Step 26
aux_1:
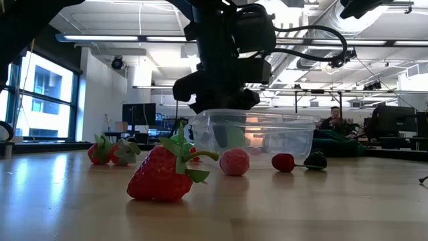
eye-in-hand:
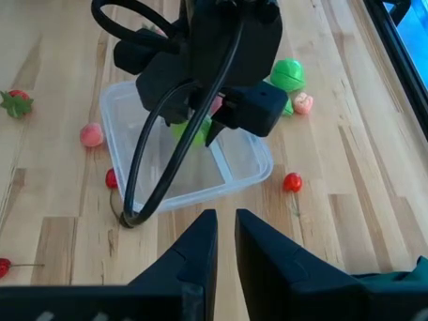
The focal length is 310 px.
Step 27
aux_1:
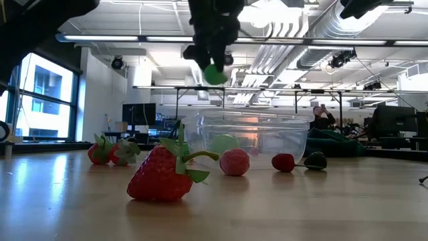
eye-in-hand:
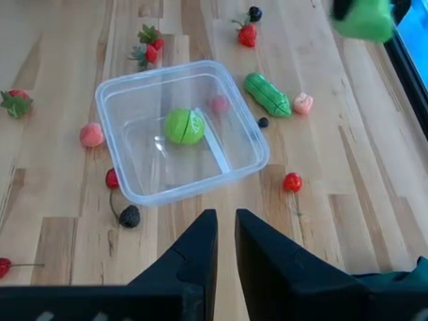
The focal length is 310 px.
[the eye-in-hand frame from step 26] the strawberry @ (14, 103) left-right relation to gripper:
left
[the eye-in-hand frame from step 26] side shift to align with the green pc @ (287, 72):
12.2 cm right
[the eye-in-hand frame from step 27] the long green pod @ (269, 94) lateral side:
right
